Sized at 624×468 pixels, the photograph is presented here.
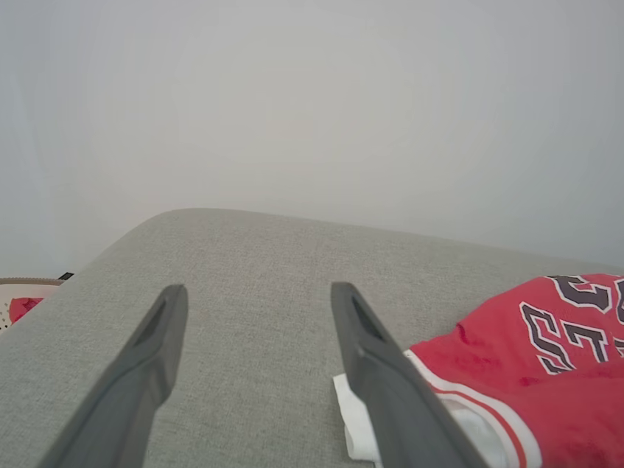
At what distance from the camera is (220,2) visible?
0.517 m

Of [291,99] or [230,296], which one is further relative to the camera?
[291,99]

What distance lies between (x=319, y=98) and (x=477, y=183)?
11.81 inches

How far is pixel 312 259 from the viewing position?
15.08 inches

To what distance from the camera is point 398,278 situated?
1.173 feet

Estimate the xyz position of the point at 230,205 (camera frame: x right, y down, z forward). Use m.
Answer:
(-0.153, -0.055, 0.675)

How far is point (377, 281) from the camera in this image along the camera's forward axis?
1.151 feet

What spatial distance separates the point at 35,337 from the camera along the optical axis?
0.887ft

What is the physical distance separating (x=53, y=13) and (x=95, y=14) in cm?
7.5

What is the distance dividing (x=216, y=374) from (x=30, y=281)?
2.166 feet

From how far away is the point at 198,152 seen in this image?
2.081 ft

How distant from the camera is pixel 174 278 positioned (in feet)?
1.114

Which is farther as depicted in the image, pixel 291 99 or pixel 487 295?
pixel 291 99

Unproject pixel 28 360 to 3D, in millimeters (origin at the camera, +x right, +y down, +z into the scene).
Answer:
(-219, 99, 251)

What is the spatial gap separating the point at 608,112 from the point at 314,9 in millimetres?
461

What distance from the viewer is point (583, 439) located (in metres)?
0.202

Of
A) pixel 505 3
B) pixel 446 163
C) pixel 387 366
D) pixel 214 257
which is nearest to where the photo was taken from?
pixel 387 366

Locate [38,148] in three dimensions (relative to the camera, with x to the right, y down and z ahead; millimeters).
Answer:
(-540, -171, 647)

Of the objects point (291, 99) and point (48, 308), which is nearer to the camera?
point (48, 308)

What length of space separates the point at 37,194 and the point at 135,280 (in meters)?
0.566

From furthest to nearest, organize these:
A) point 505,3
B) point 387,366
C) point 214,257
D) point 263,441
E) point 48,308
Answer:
point 505,3, point 214,257, point 48,308, point 263,441, point 387,366

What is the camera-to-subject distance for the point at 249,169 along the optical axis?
0.642 metres

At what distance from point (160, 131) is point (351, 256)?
17.28 inches
